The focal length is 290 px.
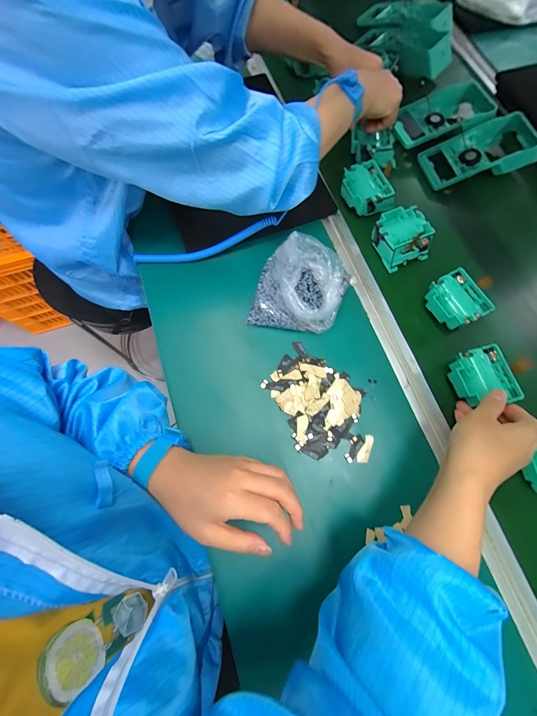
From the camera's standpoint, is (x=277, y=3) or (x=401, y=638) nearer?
(x=401, y=638)

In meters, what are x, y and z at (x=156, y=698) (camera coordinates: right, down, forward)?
(-0.077, 0.234, 0.199)

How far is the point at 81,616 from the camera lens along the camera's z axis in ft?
0.667

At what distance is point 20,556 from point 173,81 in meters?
0.375

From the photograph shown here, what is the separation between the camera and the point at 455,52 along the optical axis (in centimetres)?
64.1

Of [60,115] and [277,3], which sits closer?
[60,115]

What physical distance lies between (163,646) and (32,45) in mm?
483

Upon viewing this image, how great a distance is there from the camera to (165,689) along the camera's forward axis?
8.19 inches

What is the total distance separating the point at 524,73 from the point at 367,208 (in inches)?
21.33

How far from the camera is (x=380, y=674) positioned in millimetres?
210

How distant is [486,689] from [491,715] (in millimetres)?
12

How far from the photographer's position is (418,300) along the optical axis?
457mm

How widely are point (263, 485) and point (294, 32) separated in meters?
0.670

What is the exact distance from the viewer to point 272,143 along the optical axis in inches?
12.56

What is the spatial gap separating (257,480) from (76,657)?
16.5 centimetres

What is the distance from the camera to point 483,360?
14.84 inches

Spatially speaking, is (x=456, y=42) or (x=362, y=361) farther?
(x=456, y=42)

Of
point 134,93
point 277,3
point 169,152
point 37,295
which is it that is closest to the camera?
point 134,93

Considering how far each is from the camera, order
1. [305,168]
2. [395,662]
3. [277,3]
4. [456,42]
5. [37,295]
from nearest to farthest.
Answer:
1. [395,662]
2. [305,168]
3. [277,3]
4. [456,42]
5. [37,295]

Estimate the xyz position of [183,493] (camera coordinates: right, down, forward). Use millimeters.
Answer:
(-82, 130, 278)

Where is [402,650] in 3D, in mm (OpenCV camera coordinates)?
(99, 216, 214)

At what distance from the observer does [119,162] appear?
30.5 centimetres

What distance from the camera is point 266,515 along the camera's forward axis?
10.36 inches
